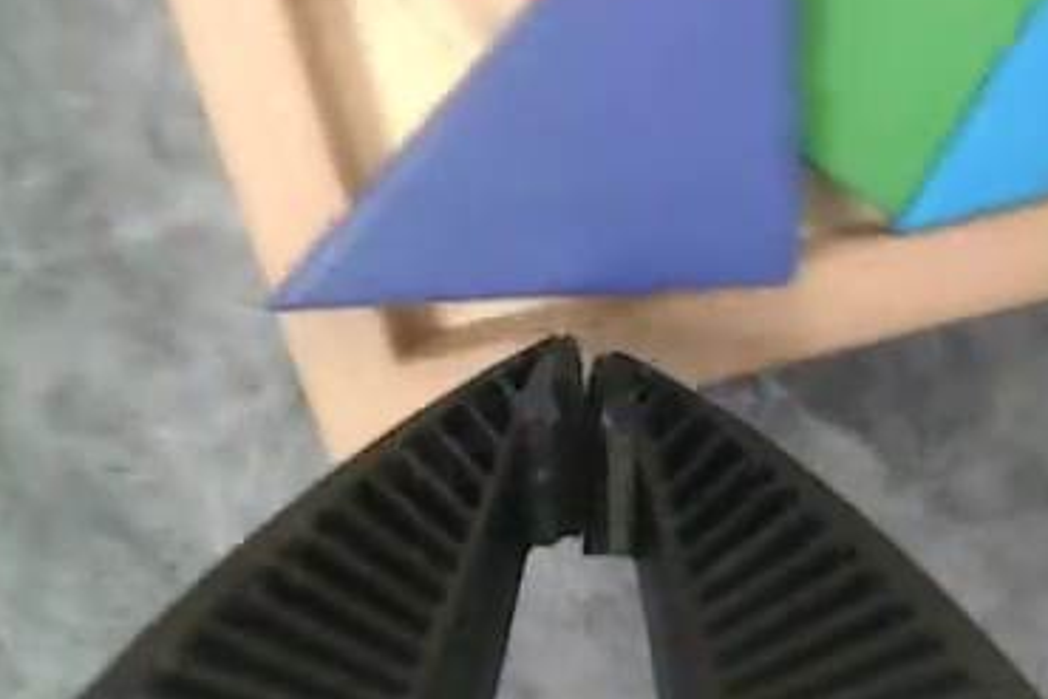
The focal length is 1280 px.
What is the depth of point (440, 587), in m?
0.10
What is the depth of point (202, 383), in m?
0.14
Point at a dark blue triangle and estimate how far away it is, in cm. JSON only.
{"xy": [610, 154], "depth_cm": 12.3}
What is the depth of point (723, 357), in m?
0.14
